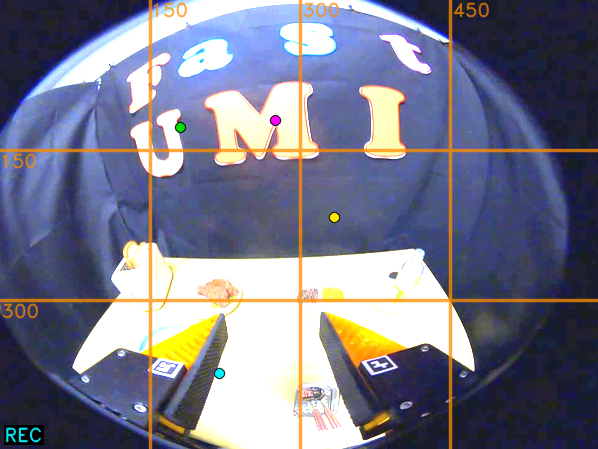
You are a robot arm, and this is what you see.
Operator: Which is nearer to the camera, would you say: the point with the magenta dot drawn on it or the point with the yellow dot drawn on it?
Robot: the point with the magenta dot drawn on it
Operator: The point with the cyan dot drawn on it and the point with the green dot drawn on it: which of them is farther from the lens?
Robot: the point with the green dot drawn on it
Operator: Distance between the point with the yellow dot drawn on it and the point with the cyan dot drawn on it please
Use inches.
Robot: 25.7 inches
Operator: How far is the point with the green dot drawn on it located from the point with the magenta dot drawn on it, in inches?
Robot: 13.6 inches
